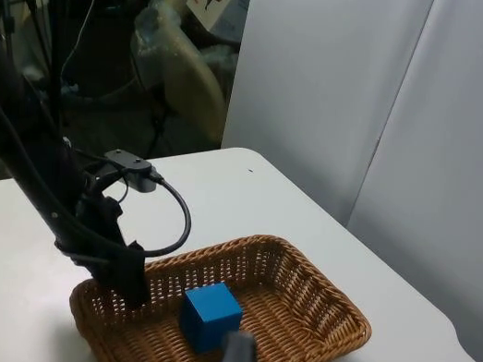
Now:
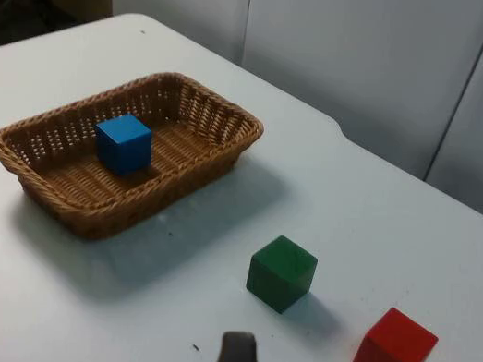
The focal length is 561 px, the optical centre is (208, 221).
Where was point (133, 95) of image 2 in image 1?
[230, 256]
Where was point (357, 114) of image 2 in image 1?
[478, 317]
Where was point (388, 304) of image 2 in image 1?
out of view
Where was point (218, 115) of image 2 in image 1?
[319, 299]
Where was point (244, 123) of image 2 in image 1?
[348, 318]
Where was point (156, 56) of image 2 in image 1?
[260, 203]
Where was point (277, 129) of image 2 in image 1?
[383, 320]
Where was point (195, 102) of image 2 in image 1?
[295, 275]
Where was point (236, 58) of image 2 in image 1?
[343, 218]
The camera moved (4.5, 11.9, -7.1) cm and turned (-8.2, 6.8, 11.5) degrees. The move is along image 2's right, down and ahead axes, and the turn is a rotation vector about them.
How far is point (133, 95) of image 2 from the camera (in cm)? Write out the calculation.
Same point in image 1: (230, 256)
Lens distortion: small
Corrected for the turn = (230, 256) rotated by (8.2, -6.8, -11.5) degrees = (162, 178)
Shift in y = 178 − 95 = 83 px
Pixels from centre = 178 − 221 = -43 px
Depth = (focal length × move down − pixels from centre × move ahead) ÷ shift = (561 × 11.9 − (-43) × (-7.1)) ÷ 83 = (6675.9 − 305.3) ÷ 83 = 6370.6 ÷ 83 = 76.8 cm
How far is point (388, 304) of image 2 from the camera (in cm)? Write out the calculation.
Same point in image 1: out of view, so can't triangulate
Depth by eye ≈ 60.3 cm
